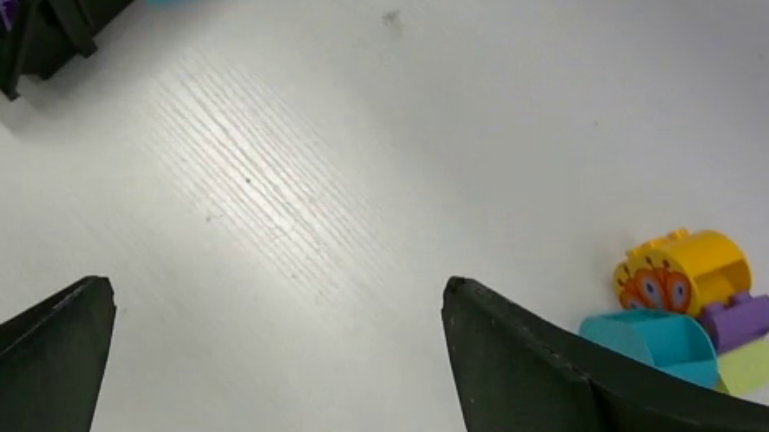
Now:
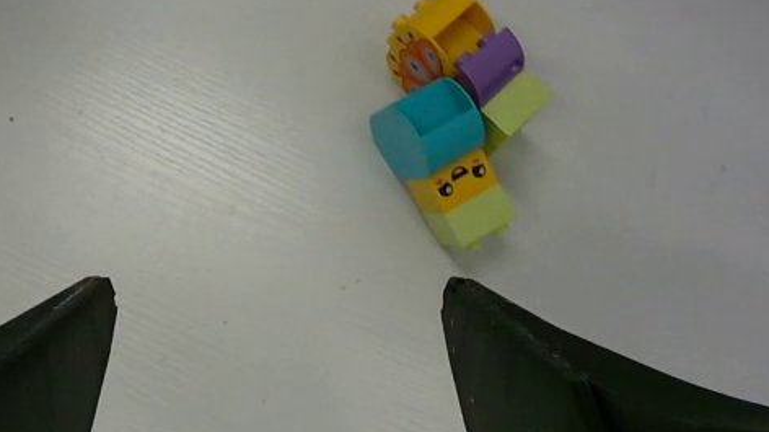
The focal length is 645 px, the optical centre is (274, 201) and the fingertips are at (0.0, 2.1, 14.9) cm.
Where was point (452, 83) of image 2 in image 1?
[694, 325]
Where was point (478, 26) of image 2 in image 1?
[731, 281]
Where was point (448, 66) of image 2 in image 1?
[696, 307]
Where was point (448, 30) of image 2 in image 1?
[708, 274]
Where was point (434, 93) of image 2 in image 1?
[673, 327]
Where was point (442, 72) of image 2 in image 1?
[684, 309]
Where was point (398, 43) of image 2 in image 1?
[643, 262]
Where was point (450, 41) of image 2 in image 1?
[702, 284]
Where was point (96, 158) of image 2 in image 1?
[313, 249]
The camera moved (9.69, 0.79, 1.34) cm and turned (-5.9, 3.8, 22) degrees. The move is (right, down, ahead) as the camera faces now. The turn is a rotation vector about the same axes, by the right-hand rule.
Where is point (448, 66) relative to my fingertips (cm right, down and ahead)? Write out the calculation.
Same point in image 1: (696, 307)
Lens distortion: small
Corrected for the turn = (696, 307) rotated by (5.9, -3.8, -22) degrees = (635, 88)
Shift in x = 635 - 448 = 187 px
Pixels from centre = 635 - 274 = 361 px
Depth = (focal length * move right - pixels from centre * move ahead) / shift = (645 * 9.69 - 361 * 1.34) / 187 = (6250.05 - 483.74) / 187 = 5766.31 / 187 = 30.8 cm
Right of the camera = (x - centre x) * depth / focal length = (448 - 274) * 30.8 / 645 = 8.3 cm
Down from the camera = (y - centre y) * depth / focal length = (66 - 201) * 30.8 / 645 = -6.4 cm
From the fingertips = (right, down, depth) - fingertips = (8.3, -6.4, 30.8) - (0.0, 2.1, 14.9) = (8.3, -8.5, 15.9) cm
Would closing now pinch that exact spot? no
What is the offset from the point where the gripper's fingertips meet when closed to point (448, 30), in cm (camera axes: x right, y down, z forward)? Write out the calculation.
Same point in image 1: (708, 274)
Lens distortion: small
Corrected for the turn = (708, 274) rotated by (5.9, -3.8, -22) degrees = (635, 53)
Shift in x = 635 - 448 = 187 px
Pixels from centre = 635 - 274 = 361 px
Depth = (focal length * move right - pixels from centre * move ahead) / shift = (645 * 9.69 - 361 * 1.34) / 187 = (6250.05 - 483.74) / 187 = 5766.31 / 187 = 30.8 cm
Right of the camera = (x - centre x) * depth / focal length = (448 - 274) * 30.8 / 645 = 8.3 cm
Down from the camera = (y - centre y) * depth / focal length = (30 - 201) * 30.8 / 645 = -8.2 cm
From the fingertips = (right, down, depth) - fingertips = (8.3, -8.2, 30.8) - (0.0, 2.1, 14.9) = (8.3, -10.3, 15.9) cm
Would closing now pinch that exact spot? no
